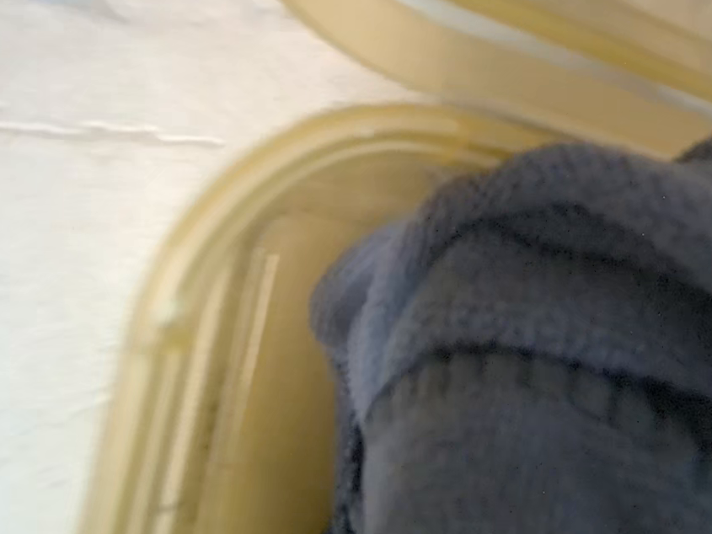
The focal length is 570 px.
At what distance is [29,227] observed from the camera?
0.378ft

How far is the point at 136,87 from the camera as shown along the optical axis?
0.12 metres

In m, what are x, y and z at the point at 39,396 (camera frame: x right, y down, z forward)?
(-0.053, 0.020, 0.119)

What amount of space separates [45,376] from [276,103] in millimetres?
61

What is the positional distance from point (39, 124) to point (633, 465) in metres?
0.11

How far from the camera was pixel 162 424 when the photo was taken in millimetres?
124

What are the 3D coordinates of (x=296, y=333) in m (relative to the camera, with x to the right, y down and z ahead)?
(-0.011, 0.012, 0.127)

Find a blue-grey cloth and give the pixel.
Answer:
(695, 426)

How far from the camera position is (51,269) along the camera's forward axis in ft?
0.38

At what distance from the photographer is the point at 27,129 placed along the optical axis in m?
0.11

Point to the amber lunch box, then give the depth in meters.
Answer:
(204, 381), 0.125 meters

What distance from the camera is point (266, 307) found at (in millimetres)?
125

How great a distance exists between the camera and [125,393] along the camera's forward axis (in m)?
0.12

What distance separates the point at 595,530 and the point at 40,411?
101 mm

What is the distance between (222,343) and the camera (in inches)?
4.90
